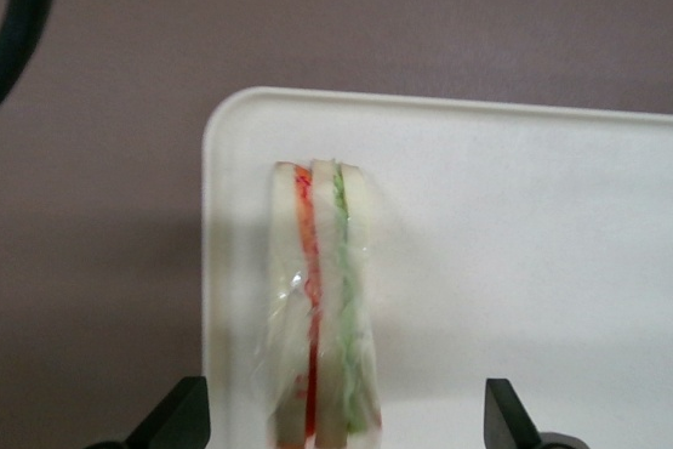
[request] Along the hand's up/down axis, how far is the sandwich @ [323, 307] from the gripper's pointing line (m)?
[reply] Up by 0.008 m.
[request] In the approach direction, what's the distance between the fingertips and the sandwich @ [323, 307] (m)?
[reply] 0.059 m.
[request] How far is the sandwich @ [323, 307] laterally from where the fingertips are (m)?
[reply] Left by 0.017 m.
